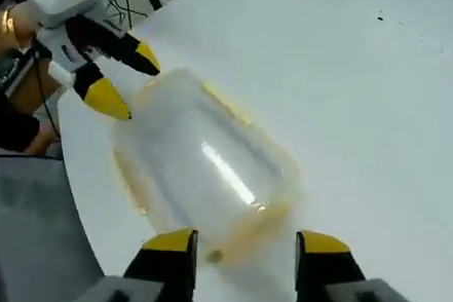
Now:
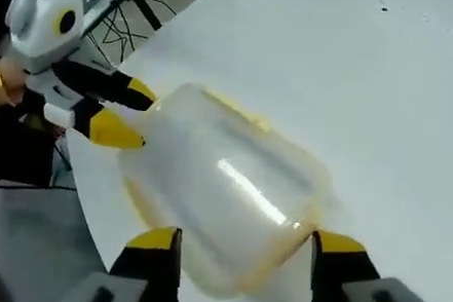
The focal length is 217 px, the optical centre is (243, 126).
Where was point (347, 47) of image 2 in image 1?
[338, 51]
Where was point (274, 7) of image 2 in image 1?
[275, 2]
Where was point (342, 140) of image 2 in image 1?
[319, 138]
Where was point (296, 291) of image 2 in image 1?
[260, 273]
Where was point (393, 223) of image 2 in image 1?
[358, 222]
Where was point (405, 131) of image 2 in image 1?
[380, 139]
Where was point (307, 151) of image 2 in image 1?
[285, 144]
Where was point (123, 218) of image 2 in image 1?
[107, 190]
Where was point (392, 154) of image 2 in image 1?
[365, 158]
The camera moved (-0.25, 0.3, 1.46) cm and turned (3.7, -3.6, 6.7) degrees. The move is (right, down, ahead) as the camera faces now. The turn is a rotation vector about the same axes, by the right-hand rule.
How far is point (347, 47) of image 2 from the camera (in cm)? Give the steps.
In image 1: (338, 51)
Lens distortion: too large to triangulate
Depth ≈ 26.2 cm
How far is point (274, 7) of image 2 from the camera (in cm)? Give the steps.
In image 1: (275, 2)
Lens distortion: too large to triangulate
Depth ≈ 38.4 cm
